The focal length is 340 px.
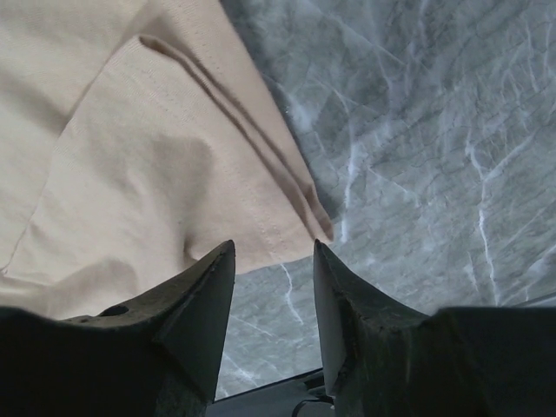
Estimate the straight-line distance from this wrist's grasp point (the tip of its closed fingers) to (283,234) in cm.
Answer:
5.0

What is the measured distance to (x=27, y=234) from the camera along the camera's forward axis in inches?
8.12

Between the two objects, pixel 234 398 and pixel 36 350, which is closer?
pixel 36 350

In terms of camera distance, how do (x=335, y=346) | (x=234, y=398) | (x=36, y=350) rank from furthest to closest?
(x=234, y=398), (x=335, y=346), (x=36, y=350)

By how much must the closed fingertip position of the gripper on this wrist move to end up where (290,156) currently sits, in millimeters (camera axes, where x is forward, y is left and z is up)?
(18, -8, 43)

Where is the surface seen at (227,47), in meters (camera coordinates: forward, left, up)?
(0.134, 0.023, 0.063)

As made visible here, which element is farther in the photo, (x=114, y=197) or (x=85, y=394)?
(x=114, y=197)

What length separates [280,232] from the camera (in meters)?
0.20

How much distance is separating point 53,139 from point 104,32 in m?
0.07

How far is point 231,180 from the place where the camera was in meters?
0.18

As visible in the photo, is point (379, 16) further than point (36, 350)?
Yes

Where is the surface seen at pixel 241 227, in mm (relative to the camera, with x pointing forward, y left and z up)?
(198, 25, -12)

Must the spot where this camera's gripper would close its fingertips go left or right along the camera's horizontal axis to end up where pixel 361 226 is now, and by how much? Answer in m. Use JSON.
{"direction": "right", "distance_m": 0.050}

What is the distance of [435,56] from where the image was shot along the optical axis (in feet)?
0.44

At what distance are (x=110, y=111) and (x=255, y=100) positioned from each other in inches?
2.61

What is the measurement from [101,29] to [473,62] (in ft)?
0.48

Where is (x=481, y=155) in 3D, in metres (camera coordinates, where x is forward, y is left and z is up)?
(0.165, -0.096, 0.025)

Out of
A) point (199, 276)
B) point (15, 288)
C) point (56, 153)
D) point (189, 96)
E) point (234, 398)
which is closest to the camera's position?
point (199, 276)

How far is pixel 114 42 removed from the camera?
134 millimetres

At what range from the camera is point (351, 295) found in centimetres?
8.6

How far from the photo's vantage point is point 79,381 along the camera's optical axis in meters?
0.04

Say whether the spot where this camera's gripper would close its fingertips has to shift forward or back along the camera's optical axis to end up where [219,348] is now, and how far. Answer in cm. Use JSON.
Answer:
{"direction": "back", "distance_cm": 3.3}

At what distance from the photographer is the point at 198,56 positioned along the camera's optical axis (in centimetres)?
13.6

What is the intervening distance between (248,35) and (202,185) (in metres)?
0.08

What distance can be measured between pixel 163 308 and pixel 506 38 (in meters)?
0.15

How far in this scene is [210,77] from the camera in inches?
5.60

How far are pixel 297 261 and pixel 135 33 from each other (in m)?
0.15
